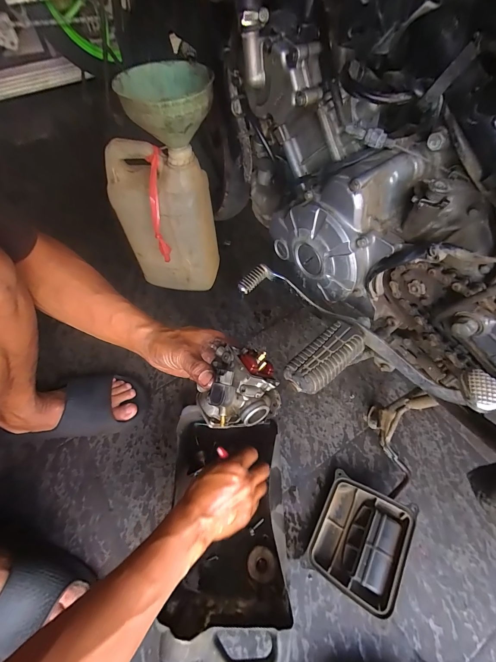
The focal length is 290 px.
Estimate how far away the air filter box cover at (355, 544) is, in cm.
45.0
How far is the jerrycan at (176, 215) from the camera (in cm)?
62.3
